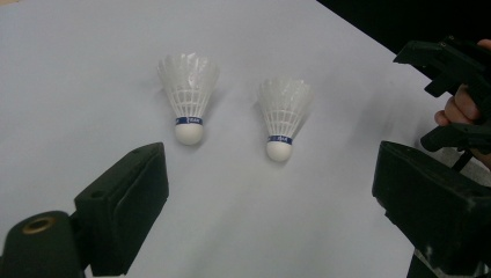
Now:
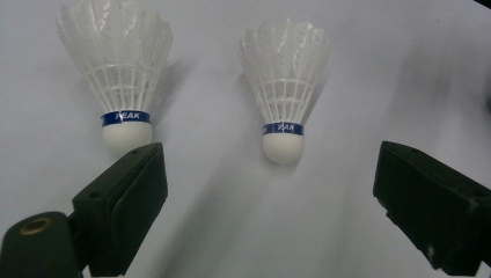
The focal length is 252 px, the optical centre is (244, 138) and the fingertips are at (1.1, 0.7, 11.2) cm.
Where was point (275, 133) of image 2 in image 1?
[275, 141]
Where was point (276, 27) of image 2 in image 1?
[283, 80]
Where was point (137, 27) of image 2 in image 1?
[205, 71]
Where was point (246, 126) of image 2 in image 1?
[256, 136]
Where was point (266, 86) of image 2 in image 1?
[273, 113]
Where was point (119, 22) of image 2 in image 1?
[196, 67]
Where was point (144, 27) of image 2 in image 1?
[209, 71]
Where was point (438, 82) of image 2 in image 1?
[386, 124]
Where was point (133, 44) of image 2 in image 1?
[201, 80]
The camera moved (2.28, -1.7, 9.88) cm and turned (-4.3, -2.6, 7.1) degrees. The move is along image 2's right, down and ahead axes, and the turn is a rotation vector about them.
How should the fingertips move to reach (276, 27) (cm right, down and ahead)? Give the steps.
In image 1: (283, 80)
Lens distortion: small
With the camera's turn undone = (283, 80) rotated by (4.3, 2.6, -7.1) degrees = (287, 54)
Shift in y = 54 − 27 = 27 px
Pixels from centre = 54 − 138 = -84 px
Depth = (focal length × move down − pixels from centre × move ahead) / shift = (252 × (-1.7) − (-84) × 9.88) / 27 = (-428.4 − (-829.92)) / 27 = 401.52 / 27 = 14.9 cm
Right of the camera = (x − centre x) × depth / focal length = (276 − 244) × 14.9 / 252 = 1.9 cm
Down from the camera = (y − centre y) × depth / focal length = (27 − 138) × 14.9 / 252 = -6.6 cm
From the fingertips = (right, down, depth) − fingertips = (1.9, -6.6, 14.9) − (1.1, 0.7, 11.2) = (0.8, -7.3, 3.7) cm
Between the fingers? no
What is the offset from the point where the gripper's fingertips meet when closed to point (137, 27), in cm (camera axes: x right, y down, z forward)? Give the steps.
In image 1: (205, 71)
Lens distortion: small
With the camera's turn undone = (205, 71) rotated by (4.3, 2.6, -7.1) degrees = (207, 56)
Shift in x = 207 − 137 = 70 px
Pixels from centre = 207 − 244 = -37 px
Depth = (focal length × move right − pixels from centre × move ahead) / shift = (252 × 2.28 − (-37) × 9.88) / 70 = (574.56 − (-365.56)) / 70 = 940.12 / 70 = 13.4 cm
Right of the camera = (x − centre x) × depth / focal length = (137 − 244) × 13.4 / 252 = -5.7 cm
Down from the camera = (y − centre y) × depth / focal length = (27 − 138) × 13.4 / 252 = -5.9 cm
From the fingertips = (right, down, depth) − fingertips = (-5.7, -5.9, 13.4) − (1.1, 0.7, 11.2) = (-6.8, -6.6, 2.2) cm
Between the fingers? no
